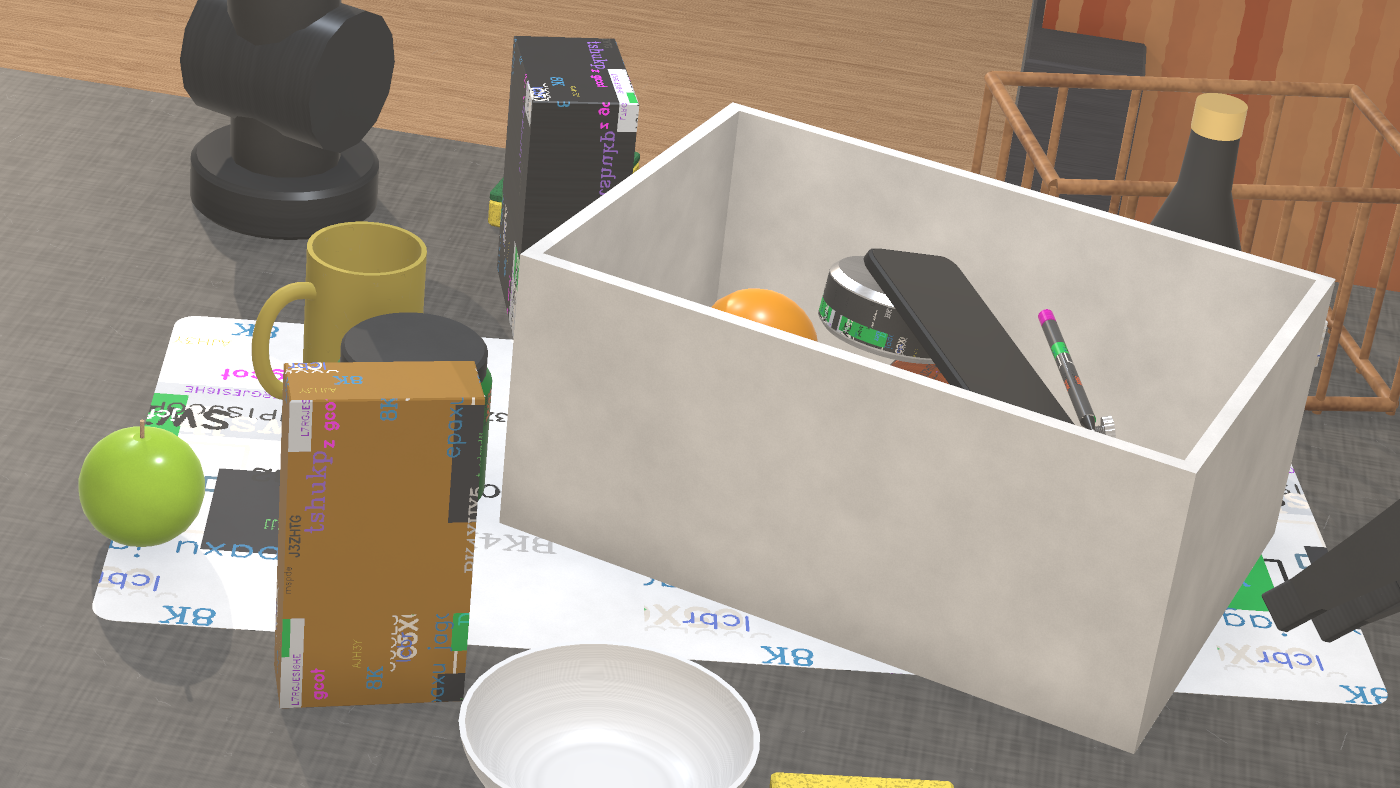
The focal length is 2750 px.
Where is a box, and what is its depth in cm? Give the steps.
Location: (376, 531)
Opposite edges: (278, 531), (474, 538)
Span in pixels = √((474 - 278)² + (538 - 531)²) = 196 px
Actual span ≈ 9.6 cm
Distance = focal length · actual span / span in pixels = 2750 · 9.6 / 196 = 134.7 cm
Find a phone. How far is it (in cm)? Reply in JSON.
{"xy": [959, 329], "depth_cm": 150.3}
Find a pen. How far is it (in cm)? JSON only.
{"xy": [1067, 369], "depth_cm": 150.8}
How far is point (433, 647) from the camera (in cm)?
138.1
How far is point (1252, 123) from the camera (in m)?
3.406
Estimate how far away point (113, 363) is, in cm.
166.6
